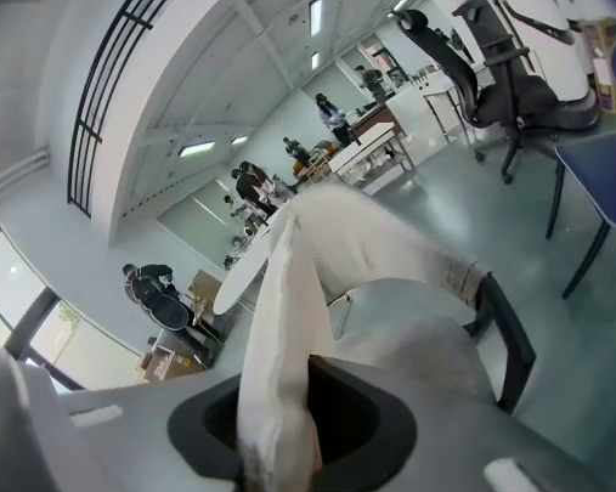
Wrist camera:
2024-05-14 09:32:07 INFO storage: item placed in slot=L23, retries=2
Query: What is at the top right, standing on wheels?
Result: A dark office chair.
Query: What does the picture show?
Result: A tilted wide-angle view of a bright indoor room with people around tables, an office chair on the right, and a white cloth-like item close to the camera.
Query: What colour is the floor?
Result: The floor is a greyish blue-green.
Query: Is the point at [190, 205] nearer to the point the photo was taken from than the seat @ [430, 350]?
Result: no
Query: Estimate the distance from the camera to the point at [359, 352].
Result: 41cm
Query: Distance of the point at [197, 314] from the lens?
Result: 186cm
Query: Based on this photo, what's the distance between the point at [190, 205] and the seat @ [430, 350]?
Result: 538cm
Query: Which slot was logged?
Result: The logged slot is L23.
